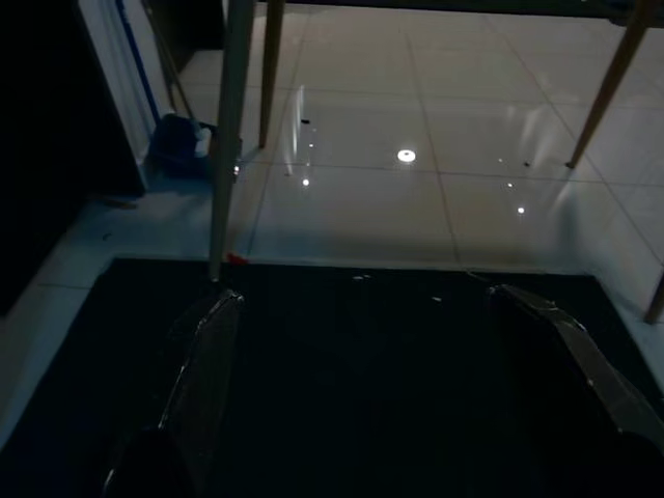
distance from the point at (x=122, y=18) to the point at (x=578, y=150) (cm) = 142.4
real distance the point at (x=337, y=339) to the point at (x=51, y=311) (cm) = 67.6
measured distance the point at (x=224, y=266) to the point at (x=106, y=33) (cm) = 65.0
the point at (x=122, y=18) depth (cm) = 112.9
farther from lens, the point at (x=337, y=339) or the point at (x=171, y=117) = point at (x=171, y=117)
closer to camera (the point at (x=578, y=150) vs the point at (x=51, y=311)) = point at (x=51, y=311)
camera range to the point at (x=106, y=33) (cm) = 106.2
